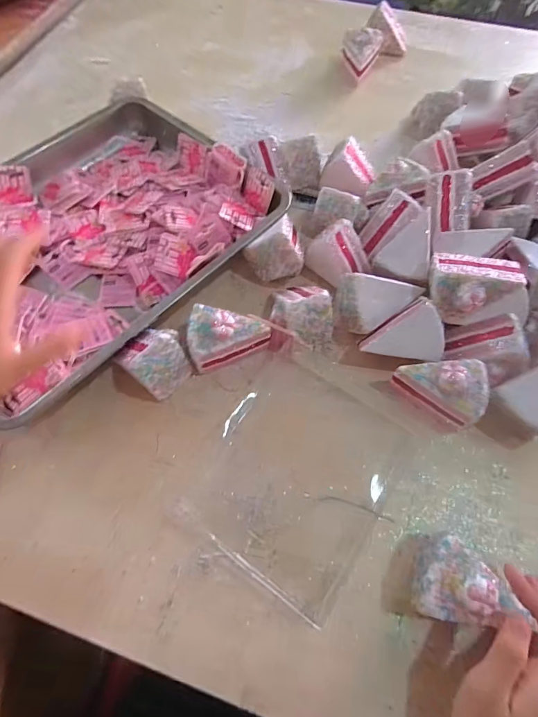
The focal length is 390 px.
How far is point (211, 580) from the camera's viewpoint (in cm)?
35.3

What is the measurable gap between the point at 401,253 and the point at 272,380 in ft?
0.692

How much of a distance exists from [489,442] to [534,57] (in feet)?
2.736

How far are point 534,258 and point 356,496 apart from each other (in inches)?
13.03

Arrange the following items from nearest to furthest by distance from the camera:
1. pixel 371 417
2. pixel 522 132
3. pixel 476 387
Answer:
pixel 476 387 < pixel 371 417 < pixel 522 132

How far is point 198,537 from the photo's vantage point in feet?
1.210

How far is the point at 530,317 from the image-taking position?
0.447m

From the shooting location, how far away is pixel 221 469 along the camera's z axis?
397mm

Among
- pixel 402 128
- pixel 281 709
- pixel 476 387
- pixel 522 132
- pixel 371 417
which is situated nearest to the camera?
pixel 281 709

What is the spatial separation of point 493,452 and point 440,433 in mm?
55

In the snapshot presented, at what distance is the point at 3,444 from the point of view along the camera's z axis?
0.403m

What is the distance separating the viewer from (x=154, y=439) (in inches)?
16.23

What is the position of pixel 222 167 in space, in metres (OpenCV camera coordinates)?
(-0.063, -0.260, 0.530)

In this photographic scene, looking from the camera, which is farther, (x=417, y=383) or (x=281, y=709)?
(x=417, y=383)

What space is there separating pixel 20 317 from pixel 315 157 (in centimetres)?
44.0

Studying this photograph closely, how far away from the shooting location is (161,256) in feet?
1.517

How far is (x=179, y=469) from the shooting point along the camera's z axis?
1.306 feet

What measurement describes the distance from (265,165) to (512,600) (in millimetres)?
551

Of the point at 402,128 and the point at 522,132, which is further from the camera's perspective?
the point at 402,128

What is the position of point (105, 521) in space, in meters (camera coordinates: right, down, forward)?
(-0.158, 0.158, 0.377)

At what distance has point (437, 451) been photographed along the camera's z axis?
1.340 ft

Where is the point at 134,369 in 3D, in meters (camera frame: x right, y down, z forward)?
(-0.133, 0.011, 0.386)

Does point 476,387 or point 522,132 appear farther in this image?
point 522,132
